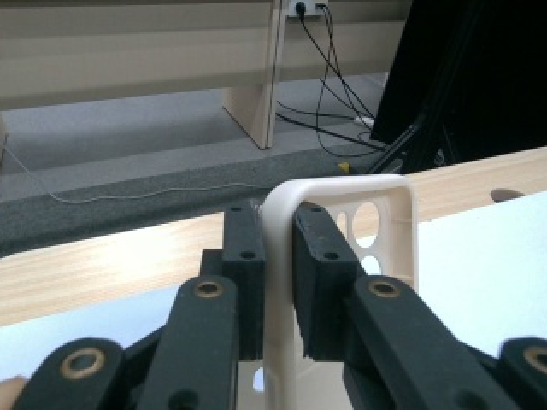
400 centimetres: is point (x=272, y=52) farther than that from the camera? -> Nope.
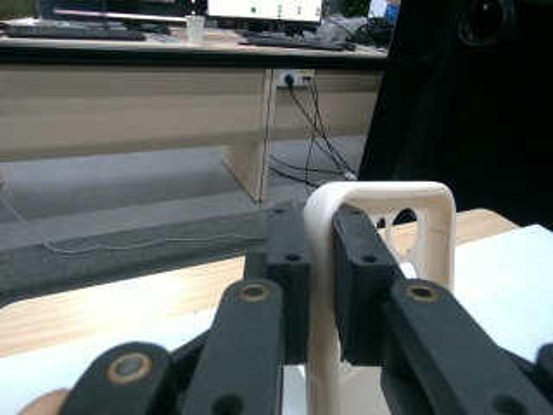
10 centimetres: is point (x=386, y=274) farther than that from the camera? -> Nope.
